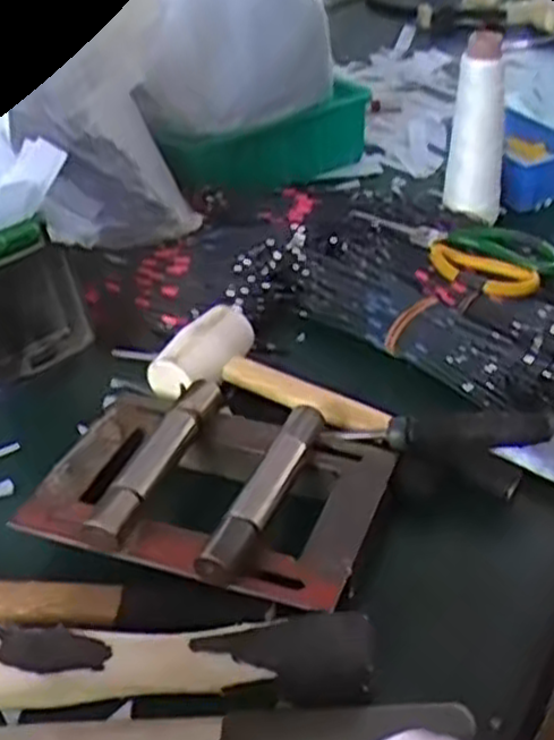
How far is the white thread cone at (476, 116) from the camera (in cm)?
77.6
